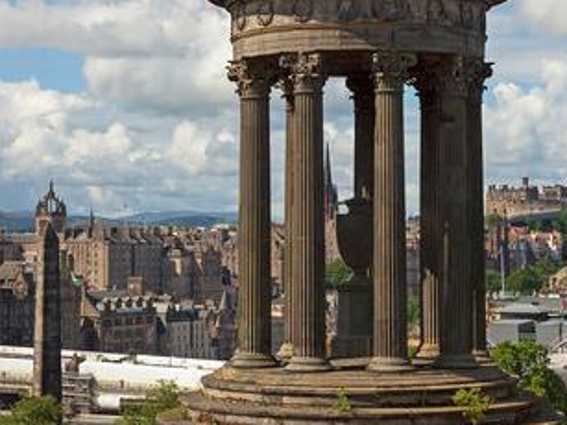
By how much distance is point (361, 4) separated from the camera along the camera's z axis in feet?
77.4

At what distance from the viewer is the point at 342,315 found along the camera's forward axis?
26.1 meters

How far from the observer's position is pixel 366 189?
26.6 m

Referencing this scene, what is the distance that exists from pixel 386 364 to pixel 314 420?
1.58m

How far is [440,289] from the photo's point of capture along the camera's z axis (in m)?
24.5

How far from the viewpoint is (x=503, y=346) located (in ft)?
247

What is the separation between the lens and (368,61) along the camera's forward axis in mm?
24179

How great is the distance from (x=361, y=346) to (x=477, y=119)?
444 centimetres

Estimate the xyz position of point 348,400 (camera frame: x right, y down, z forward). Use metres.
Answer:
(0.99, 2.86, 22.40)

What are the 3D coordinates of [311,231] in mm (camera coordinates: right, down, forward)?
(448, 313, 23698)

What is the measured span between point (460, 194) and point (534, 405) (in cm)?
368

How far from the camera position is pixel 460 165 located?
24430 millimetres

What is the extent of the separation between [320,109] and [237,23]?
7.64 feet

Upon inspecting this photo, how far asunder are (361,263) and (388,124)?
3.40m

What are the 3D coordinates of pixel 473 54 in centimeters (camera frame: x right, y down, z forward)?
(321, -267, 2463)

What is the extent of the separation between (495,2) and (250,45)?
14.1 feet

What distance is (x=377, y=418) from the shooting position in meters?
22.1

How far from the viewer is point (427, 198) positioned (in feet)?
82.5
